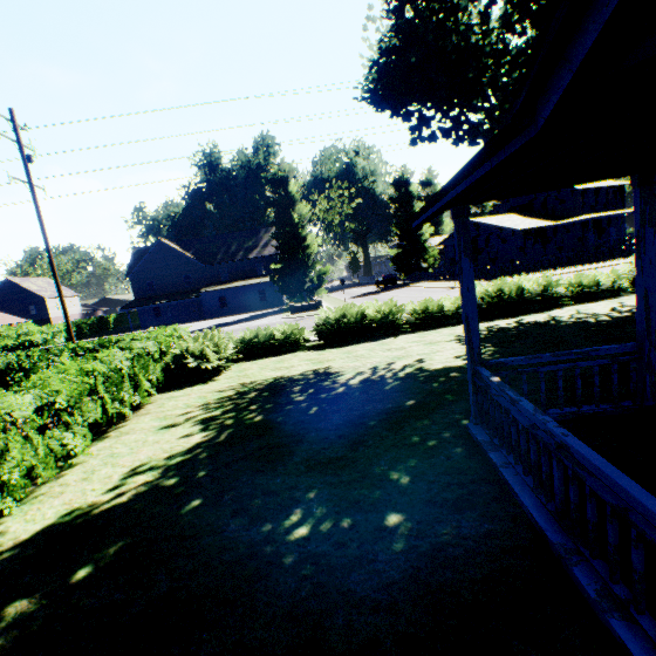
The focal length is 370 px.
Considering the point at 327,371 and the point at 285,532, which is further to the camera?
the point at 327,371

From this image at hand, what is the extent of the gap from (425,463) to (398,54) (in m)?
12.4

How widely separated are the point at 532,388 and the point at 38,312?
77.9 m

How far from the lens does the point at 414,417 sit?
7.22 meters

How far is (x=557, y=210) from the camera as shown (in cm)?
4694

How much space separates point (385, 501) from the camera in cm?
473

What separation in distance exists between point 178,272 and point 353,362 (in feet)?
146

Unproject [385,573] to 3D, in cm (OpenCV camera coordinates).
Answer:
(56, 240, 361)

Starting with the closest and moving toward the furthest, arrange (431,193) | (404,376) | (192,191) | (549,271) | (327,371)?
(404,376)
(327,371)
(549,271)
(192,191)
(431,193)

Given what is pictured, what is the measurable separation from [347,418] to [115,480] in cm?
441

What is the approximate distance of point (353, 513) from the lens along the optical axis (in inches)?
181

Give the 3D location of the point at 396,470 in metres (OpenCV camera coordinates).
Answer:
(0.99, 2.08, 5.44)

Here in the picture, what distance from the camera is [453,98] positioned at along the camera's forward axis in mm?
11310

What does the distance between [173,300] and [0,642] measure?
45.9 metres

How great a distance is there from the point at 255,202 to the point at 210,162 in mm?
10425

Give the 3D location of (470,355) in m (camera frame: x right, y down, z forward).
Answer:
(2.22, 0.44, 5.95)

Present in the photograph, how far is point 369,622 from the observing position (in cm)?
312

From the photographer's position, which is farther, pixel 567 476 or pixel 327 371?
pixel 327 371

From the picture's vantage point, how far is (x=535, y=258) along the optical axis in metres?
43.4

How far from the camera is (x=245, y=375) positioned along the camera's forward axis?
12.9 meters

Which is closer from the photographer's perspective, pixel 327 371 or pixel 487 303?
pixel 327 371

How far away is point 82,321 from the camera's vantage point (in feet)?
161

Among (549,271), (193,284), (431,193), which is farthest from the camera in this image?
(431,193)
